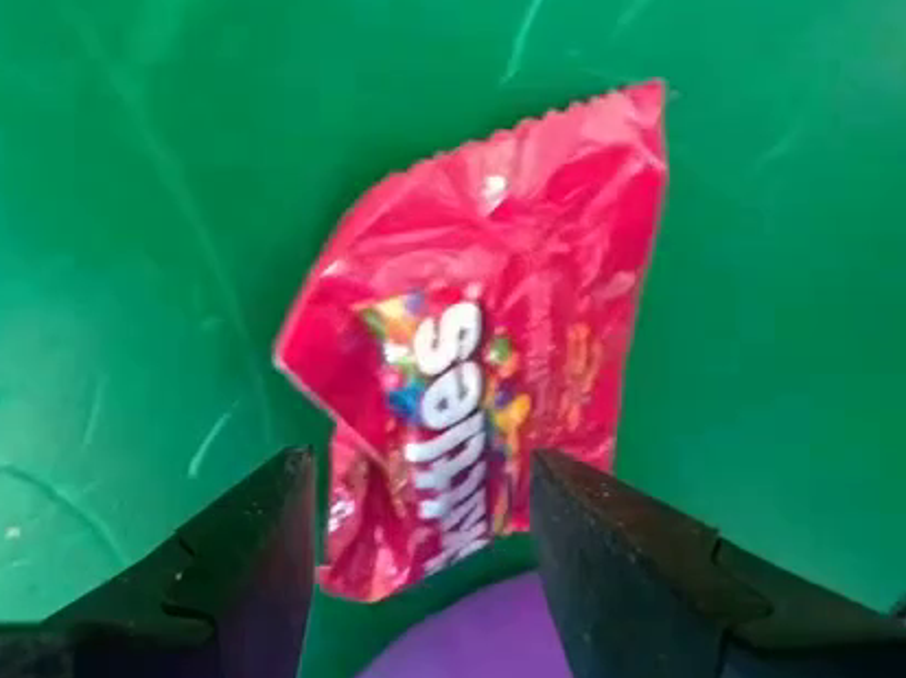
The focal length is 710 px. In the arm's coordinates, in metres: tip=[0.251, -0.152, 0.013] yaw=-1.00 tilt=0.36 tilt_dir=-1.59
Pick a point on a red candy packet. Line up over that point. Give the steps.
Red candy packet: at (475, 401)
Where the gripper would land: (426, 477)
Gap right in the picture ≈ 0.007 m
Gap up in the picture ≈ 0.013 m
Picture right, in the arm's axes = (cos(yaw), sin(yaw)) = (cos(-1.00), sin(-1.00)) = (0.540, -0.841)
Picture up, in the arm's axes = (-sin(yaw), cos(yaw)) = (0.841, 0.540)
Move = gap right × picture right + gap up × picture up = 0.007 × (0.540, -0.841) + 0.013 × (0.841, 0.540) = (0.015, 0.001) m
Goal = tip + move = (0.251, -0.152) + (0.015, 0.001) = (0.266, -0.151) m
Distance to move = √(0.015² + 0.001²) = 0.015 m
Lined up already (within 0.02 m)? 0.015 < 0.02, so yes
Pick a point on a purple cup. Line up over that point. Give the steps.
Purple cup: at (465, 676)
Where the gripper would land: (426, 477)
Gap right in the picture ≈ 0.009 m
Gap up in the picture ≈ -0.052 m
Picture right, in the arm's axes = (cos(yaw), sin(yaw)) = (cos(-1.00), sin(-1.00)) = (0.540, -0.841)
Picture up, in the arm's axes = (-sin(yaw), cos(yaw)) = (0.841, 0.540)
Move = gap right × picture right + gap up × picture up = 0.009 × (0.540, -0.841) + (-0.052) × (0.841, 0.540) = (-0.039, -0.036) m
Goal = tip + move = (0.251, -0.152) + (-0.039, -0.036) = (0.212, -0.188) m
Distance to move = √((-0.039)² + (-0.036)²) = 0.053 m
Lined up already (within 0.02 m)? 0.053 ≥ 0.02, so no
